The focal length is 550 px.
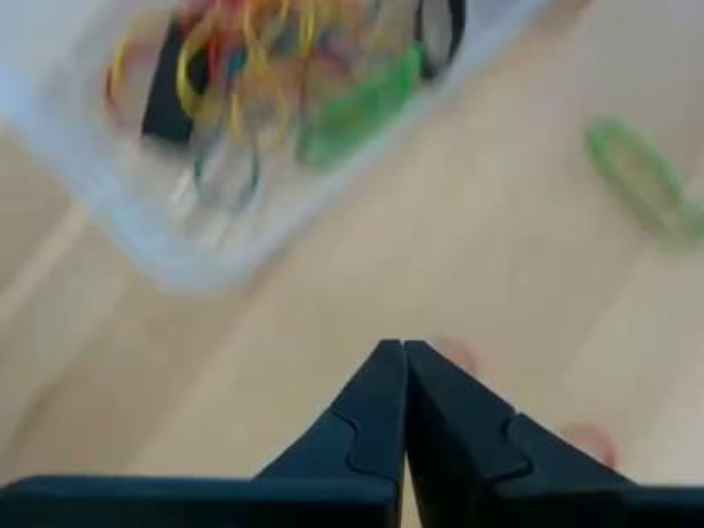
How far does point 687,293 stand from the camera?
0.889 ft

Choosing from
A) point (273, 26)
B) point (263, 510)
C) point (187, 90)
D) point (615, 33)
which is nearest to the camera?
point (263, 510)

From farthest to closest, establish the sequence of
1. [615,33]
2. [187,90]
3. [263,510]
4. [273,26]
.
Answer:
1. [615,33]
2. [273,26]
3. [187,90]
4. [263,510]

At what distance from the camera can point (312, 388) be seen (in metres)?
0.25

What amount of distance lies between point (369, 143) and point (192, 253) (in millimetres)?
97

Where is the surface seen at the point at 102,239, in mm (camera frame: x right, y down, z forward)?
(-113, -11, 245)

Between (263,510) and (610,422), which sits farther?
(610,422)

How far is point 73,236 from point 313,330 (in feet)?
0.39

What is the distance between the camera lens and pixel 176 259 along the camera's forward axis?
248 millimetres

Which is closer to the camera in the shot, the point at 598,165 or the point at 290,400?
the point at 290,400

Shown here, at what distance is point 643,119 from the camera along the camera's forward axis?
0.28 meters

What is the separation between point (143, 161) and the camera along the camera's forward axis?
0.25 metres

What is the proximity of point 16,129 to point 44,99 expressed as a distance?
0.75 inches

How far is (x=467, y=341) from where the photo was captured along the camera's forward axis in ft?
0.85

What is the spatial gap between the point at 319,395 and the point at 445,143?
0.436ft

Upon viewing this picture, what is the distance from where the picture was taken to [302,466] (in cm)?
6.0

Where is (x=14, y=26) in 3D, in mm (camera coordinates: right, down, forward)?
(-156, -110, 247)

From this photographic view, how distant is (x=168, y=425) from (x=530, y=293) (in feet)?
0.59

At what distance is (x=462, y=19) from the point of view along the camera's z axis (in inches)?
10.30

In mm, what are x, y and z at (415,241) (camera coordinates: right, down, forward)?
(30, -11, 259)

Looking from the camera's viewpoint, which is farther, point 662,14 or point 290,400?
point 662,14

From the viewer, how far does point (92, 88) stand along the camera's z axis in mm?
249

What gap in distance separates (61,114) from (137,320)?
101mm
